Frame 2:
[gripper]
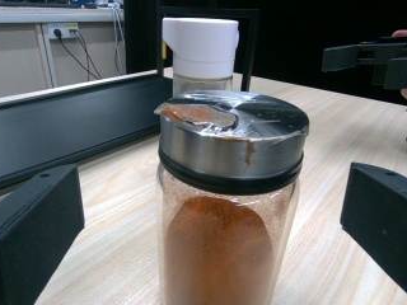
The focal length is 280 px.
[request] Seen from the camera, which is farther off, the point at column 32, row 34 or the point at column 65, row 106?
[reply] The point at column 32, row 34.
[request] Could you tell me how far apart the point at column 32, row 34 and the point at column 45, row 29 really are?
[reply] 6.9 cm.
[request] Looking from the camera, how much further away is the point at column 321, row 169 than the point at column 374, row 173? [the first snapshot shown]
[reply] 20.7 cm.
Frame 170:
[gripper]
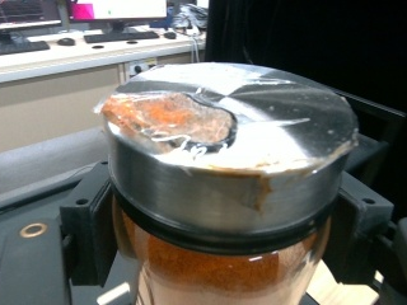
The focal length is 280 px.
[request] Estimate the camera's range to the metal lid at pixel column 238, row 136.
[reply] 6.5 cm.
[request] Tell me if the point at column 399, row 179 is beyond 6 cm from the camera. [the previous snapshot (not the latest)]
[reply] Yes.
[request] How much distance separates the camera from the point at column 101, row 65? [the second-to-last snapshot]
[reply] 171.1 cm.
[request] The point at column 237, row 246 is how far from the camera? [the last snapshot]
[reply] 6.7 cm.
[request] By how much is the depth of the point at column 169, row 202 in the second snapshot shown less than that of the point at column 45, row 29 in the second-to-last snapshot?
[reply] 133.1 cm.
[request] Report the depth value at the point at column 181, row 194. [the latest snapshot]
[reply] 6.2 cm.
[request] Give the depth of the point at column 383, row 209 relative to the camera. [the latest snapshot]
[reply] 8.0 cm.
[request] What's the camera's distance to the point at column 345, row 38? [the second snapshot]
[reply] 99.7 cm.
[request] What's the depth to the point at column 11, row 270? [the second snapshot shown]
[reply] 5.8 cm.
